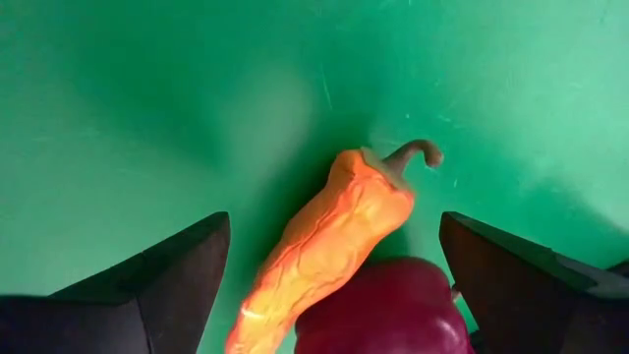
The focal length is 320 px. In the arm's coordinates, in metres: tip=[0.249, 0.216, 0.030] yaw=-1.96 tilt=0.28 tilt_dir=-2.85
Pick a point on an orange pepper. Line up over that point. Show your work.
Orange pepper: pixel (334, 236)
Spot straight below the gripper: (334, 206)
Gap right in the picture: about 0.000 m
Gap up in the picture: about -0.012 m
Picture right, in the arm's axes = (cos(yaw), sin(yaw)) = (cos(-1.96), sin(-1.96)) = (-0.379, -0.925)
Picture up, in the arm's axes = (-sin(yaw), cos(yaw)) = (0.925, -0.379)
Move = gap right * picture right + gap up * picture up = 0.000 * (-0.379, -0.925) + (-0.012) * (0.925, -0.379) = (-0.011, 0.005) m
New position = tip + move = (0.249, 0.216) + (-0.011, 0.005) = (0.238, 0.221) m
Distance to move = sqrt((-0.011)^2 + 0.005^2) = 0.012 m
Lined up before the move (within 0.02 m)? 0.012 < 0.02, so yes
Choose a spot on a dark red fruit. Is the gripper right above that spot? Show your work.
Dark red fruit: pixel (378, 314)
Spot straight below the gripper: (334, 206)
Gap right in the picture: about 0.018 m
Gap up in the picture: about -0.050 m
Picture right, in the arm's axes = (cos(yaw), sin(yaw)) = (cos(-1.96), sin(-1.96)) = (-0.379, -0.925)
Picture up, in the arm's axes = (-sin(yaw), cos(yaw)) = (0.925, -0.379)
Move = gap right * picture right + gap up * picture up = 0.018 * (-0.379, -0.925) + (-0.050) * (0.925, -0.379) = (-0.053, 0.002) m
New position = tip + move = (0.249, 0.216) + (-0.053, 0.002) = (0.196, 0.218) m
Distance to move = sqrt((-0.053)^2 + 0.002^2) = 0.053 m
Lined up (within 0.02 m)? 0.053 >= 0.02, so no
